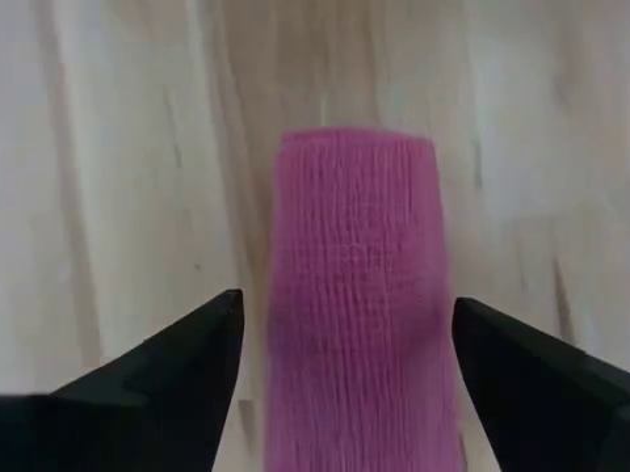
The lateral and vertical move bringing the gripper in line with the pink bandage roll seen at (360, 407) is 0 cm to the right and 2 cm down.
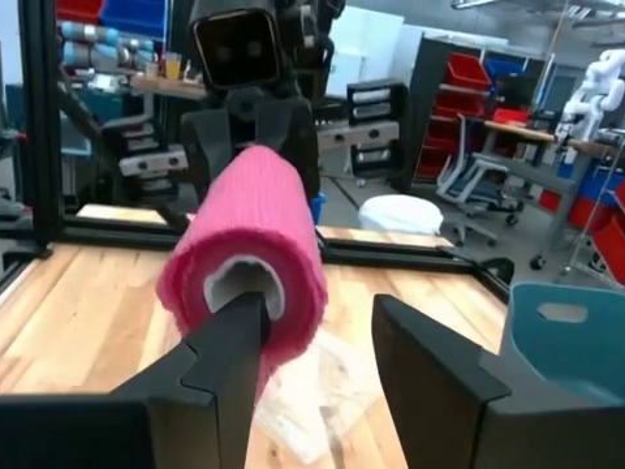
The lateral and vertical move bringing the gripper in line with the roll seen at (245, 249) is 2 cm to the left and 2 cm up.
